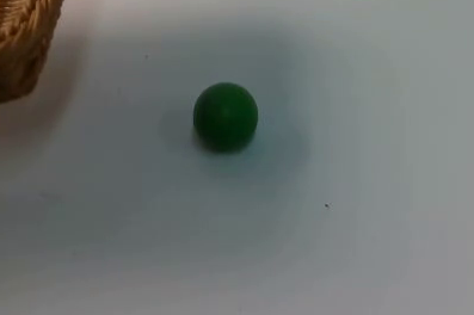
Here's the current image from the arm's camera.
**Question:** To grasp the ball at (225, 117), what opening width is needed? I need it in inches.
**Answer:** 1.7 inches

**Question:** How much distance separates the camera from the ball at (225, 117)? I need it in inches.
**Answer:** 18.5 inches

